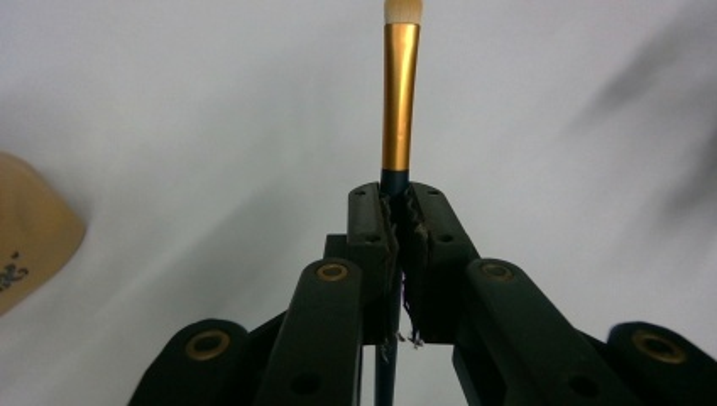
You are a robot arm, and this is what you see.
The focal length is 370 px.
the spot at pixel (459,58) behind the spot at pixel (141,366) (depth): 0.063 meters
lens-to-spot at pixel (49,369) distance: 0.175 meters
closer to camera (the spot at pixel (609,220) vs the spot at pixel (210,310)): The spot at pixel (210,310)
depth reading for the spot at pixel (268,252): 0.200 meters
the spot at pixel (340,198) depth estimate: 0.212 meters
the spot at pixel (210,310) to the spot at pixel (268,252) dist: 0.041 meters
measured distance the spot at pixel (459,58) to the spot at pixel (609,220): 0.143 meters
